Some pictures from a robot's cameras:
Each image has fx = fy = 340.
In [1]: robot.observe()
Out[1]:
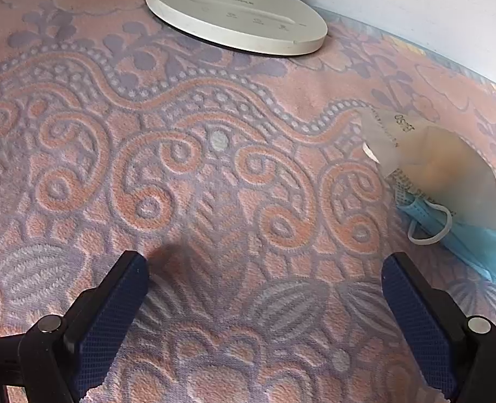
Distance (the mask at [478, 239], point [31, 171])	216 mm
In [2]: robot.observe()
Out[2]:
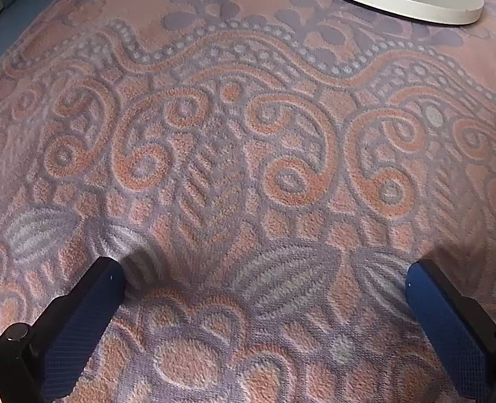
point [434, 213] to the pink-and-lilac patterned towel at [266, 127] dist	76 mm
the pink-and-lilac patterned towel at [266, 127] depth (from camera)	135 mm
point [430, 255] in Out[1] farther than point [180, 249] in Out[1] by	31 mm
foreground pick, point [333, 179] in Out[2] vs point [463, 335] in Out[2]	Point [463, 335] in Out[2]
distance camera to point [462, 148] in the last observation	128 mm
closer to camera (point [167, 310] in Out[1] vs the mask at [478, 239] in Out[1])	Point [167, 310] in Out[1]
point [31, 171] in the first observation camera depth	124 mm
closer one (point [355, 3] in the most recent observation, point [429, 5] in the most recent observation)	Point [429, 5] in the most recent observation
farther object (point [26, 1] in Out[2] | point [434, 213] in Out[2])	Point [26, 1] in Out[2]
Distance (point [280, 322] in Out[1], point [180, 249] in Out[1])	47 mm
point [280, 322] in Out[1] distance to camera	122 mm
